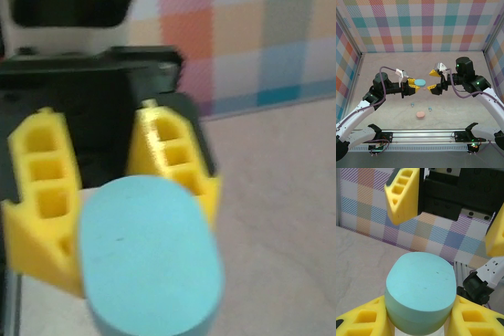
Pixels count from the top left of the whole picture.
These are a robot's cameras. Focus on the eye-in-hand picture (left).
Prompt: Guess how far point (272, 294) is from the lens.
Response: 49.5 cm

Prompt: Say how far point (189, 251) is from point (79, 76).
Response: 9.0 cm

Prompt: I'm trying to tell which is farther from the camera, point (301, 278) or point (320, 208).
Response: point (320, 208)

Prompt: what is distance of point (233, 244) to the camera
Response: 55.5 cm

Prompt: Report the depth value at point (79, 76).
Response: 17.7 cm

